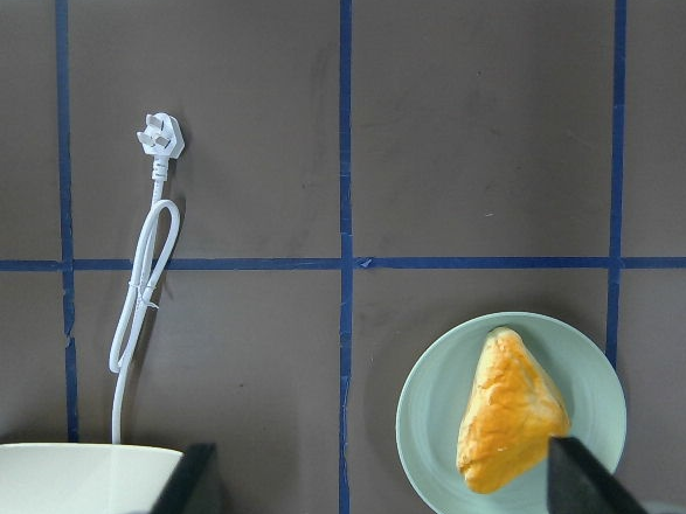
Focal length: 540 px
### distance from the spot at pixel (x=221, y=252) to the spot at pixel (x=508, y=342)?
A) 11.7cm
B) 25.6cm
B

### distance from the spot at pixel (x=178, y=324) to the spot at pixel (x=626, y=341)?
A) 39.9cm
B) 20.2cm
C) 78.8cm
A

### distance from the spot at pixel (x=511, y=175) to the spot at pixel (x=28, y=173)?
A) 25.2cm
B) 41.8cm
B

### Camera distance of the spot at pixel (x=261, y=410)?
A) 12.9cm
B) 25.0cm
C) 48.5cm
C

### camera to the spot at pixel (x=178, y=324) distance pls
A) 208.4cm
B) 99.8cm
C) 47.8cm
C

